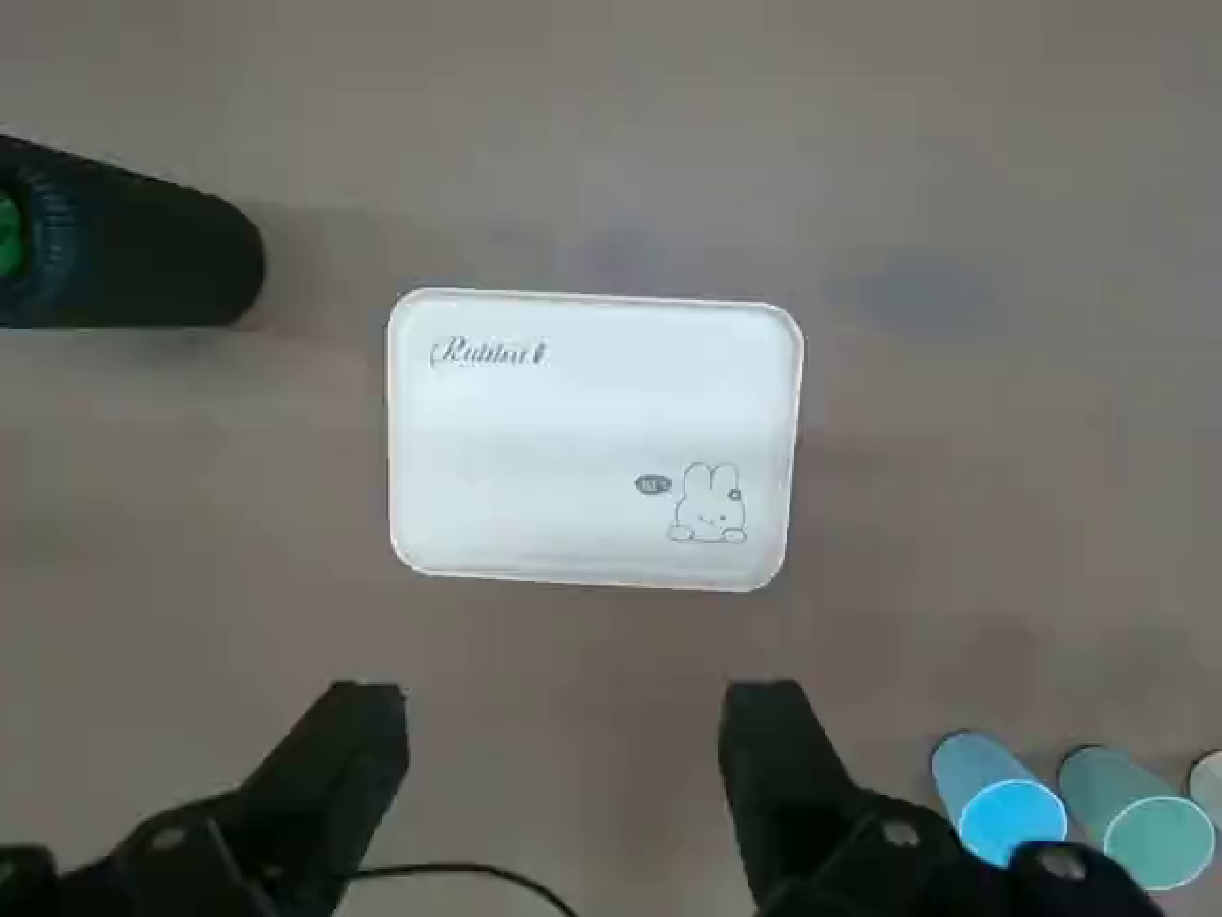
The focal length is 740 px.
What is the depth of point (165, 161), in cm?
53.4
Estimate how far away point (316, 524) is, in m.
0.585
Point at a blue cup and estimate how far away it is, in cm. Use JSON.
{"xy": [999, 807], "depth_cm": 53.0}
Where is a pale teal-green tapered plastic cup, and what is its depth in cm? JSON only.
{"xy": [1156, 831], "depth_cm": 53.4}
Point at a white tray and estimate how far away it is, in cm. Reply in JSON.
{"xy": [583, 438], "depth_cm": 56.4}
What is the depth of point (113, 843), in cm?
64.8
